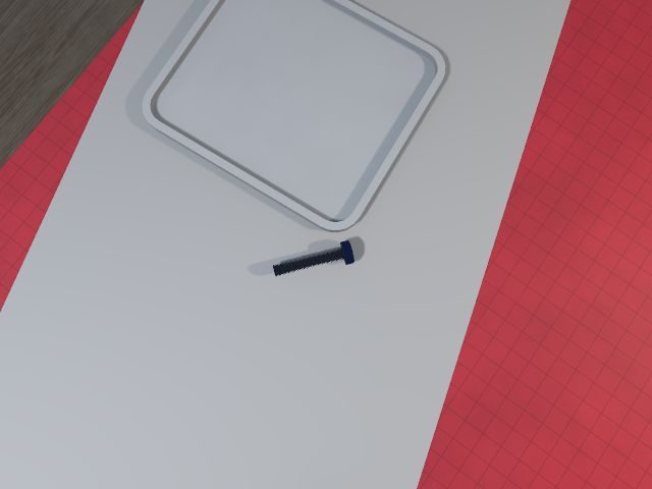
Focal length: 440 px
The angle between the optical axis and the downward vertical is 8 degrees.
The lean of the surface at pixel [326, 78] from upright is 90 degrees.
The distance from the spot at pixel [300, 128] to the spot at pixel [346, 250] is 0.113 metres.
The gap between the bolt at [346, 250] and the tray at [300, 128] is 0.010 metres.
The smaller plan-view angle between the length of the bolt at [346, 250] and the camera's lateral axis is 14 degrees.
